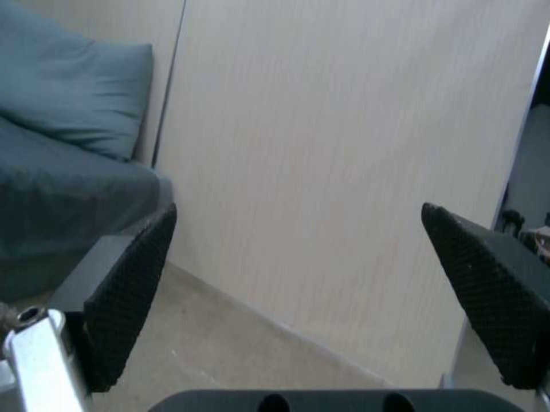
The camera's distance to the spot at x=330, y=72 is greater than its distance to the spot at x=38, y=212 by thirty-two centimetres.
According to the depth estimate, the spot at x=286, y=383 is eighty-three centimetres from the camera.
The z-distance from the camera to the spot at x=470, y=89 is eighty-seven centimetres.
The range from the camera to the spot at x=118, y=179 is ninety-three centimetres.
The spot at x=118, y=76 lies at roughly one hundred fifteen centimetres from the camera.
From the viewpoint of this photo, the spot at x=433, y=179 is ninety-two centimetres away.
